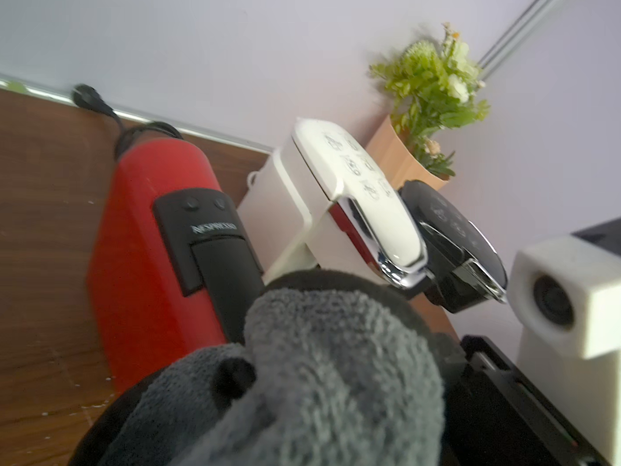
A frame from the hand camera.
What depth does the camera see point (293,53) at?
A. 149.6cm
B. 246.7cm
C. 55.0cm
D. 90.7cm
Answer: C
What's the straight distance from point (37,331) over to point (476,4)?
A. 84.7cm
B. 121.3cm
Answer: A
Please estimate how far point (293,53) lies from point (465,264).
A. 29.5cm
B. 44.5cm
C. 67.0cm
Answer: B
Estimate the distance between the camera and point (476,4).
A. 60.9cm
B. 249.4cm
C. 155.9cm
D. 97.4cm
Answer: A
Figure out the depth difference between point (198,142) and the closer point (37,331)
A. 57.8cm
B. 40.0cm
C. 27.6cm
D. 83.5cm
Answer: C
What's the camera's distance to point (351,182)?
A. 40.6cm
B. 19.7cm
C. 28.3cm
Answer: C
Depth to point (609,272), please.
A. 5.6cm
B. 14.5cm
C. 9.0cm
D. 23.5cm
Answer: C
